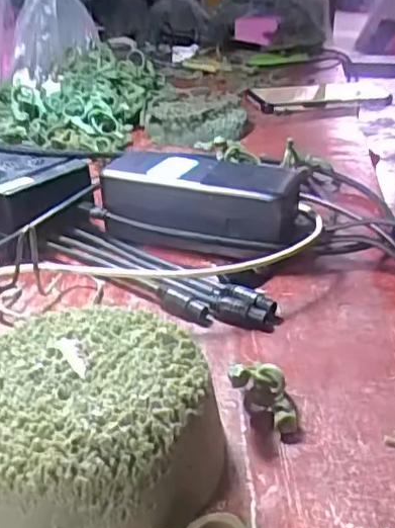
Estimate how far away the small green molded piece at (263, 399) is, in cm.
26.9
